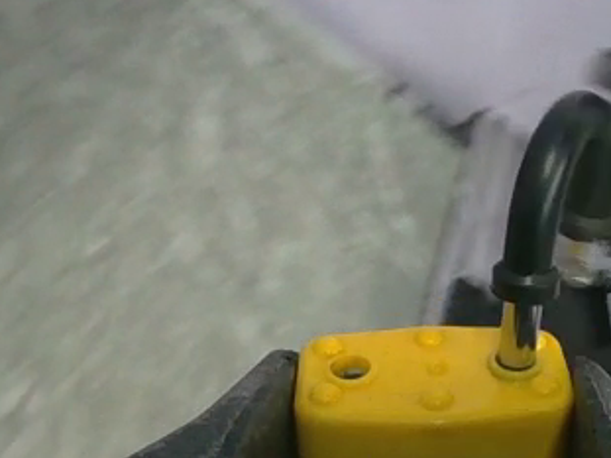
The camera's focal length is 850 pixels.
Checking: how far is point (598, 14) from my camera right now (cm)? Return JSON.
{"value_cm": 65.2}
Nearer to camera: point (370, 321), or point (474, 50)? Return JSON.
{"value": "point (370, 321)"}
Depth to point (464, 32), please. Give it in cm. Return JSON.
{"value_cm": 70.6}
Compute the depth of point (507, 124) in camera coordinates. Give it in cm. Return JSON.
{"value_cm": 76.7}
